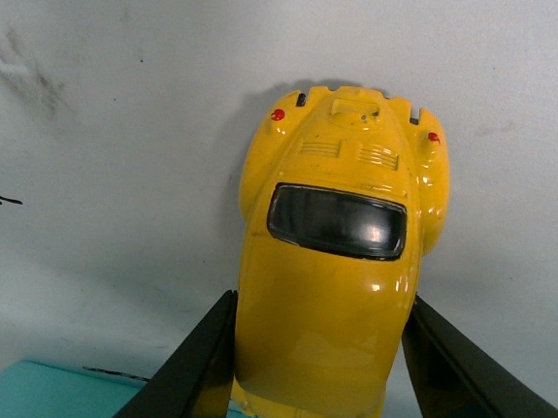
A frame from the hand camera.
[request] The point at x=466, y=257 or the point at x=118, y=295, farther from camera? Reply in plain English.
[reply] The point at x=118, y=295 lies farther out.
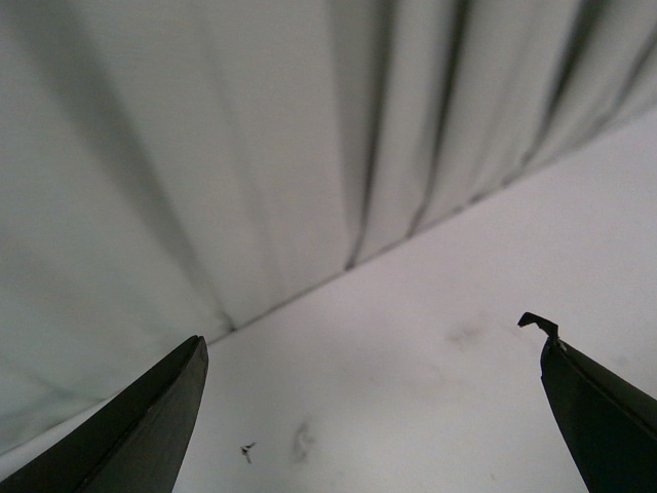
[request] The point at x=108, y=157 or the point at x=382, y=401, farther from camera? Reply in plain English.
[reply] The point at x=382, y=401 lies farther out.
